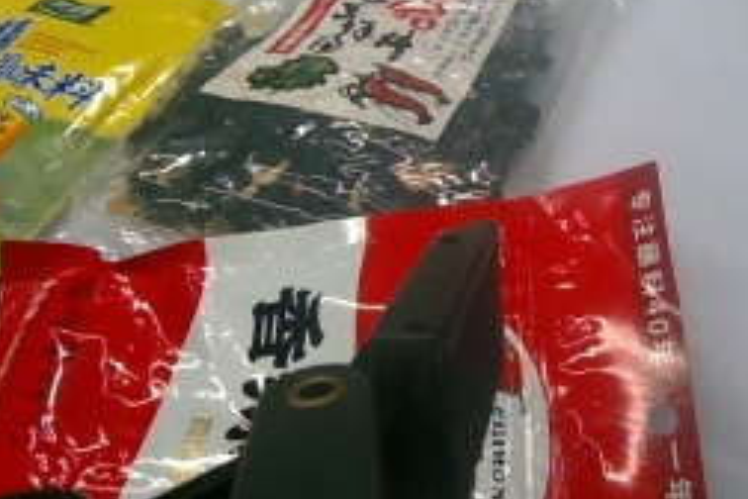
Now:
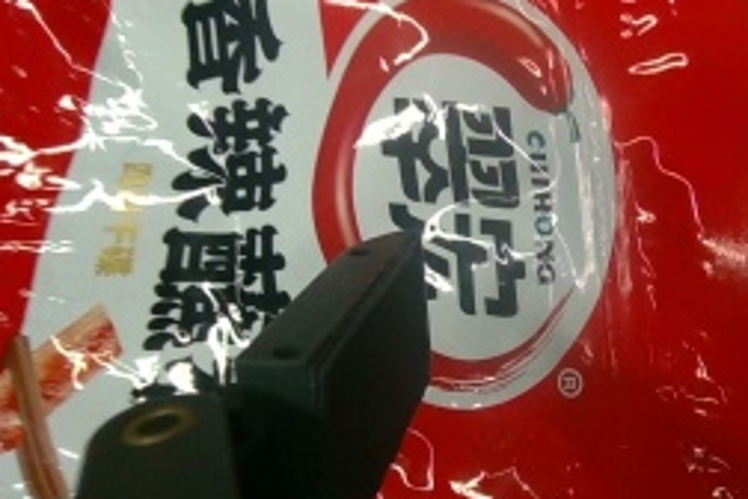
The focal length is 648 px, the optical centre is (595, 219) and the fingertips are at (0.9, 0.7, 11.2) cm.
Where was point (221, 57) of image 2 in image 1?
[277, 342]
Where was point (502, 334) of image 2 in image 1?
out of view
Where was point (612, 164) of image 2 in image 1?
[549, 432]
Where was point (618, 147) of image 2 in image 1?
[553, 419]
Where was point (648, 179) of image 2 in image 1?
[572, 443]
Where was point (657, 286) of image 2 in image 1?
out of view
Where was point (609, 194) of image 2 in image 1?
[546, 453]
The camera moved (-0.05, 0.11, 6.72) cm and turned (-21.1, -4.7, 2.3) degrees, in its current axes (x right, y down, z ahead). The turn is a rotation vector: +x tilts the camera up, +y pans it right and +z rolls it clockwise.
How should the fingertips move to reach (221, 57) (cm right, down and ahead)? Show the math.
Match in image 1: (277, 342)
Lens distortion: small
Without the rotation = (277, 342) rotated by (21.1, 4.7, -2.3) degrees = (342, 112)
Parallax in x = 342 - 221 = 121 px
Pixels from centre = 342 - 595 = -253 px
Depth = (focal length * move right - pixels from centre * move ahead) / parallax = (648 * (-0.05) - (-253) * 6.72) / 121 = (-32.4 - (-1700.16)) / 121 = 1667.76 / 121 = 13.8 cm
Right of the camera = (x - centre x) * depth / focal length = (221 - 595) * 13.8 / 648 = -8.0 cm
Down from the camera = (y - centre y) * depth / focal length = (57 - 219) * 13.8 / 648 = -3.4 cm
From the fingertips = (right, down, depth) - fingertips = (-8.0, -3.4, 13.8) - (0.9, 0.7, 11.2) = (-8.9, -4.1, 2.6) cm
Between the fingers? no
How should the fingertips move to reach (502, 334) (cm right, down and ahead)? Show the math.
Match in image 1: out of view, so can't triangulate
Depth by eye: about 13.6 cm
Right of the camera = (x - centre x) * depth / focal length = (502 - 595) * 13.6 / 648 = -2.0 cm
Down from the camera = (y - centre y) * depth / focal length = (334 - 219) * 13.6 / 648 = 2.4 cm
From the fingertips = (right, down, depth) - fingertips = (-2.0, 2.4, 13.6) - (0.9, 0.7, 11.2) = (-2.9, 1.7, 2.4) cm
Between the fingers? no
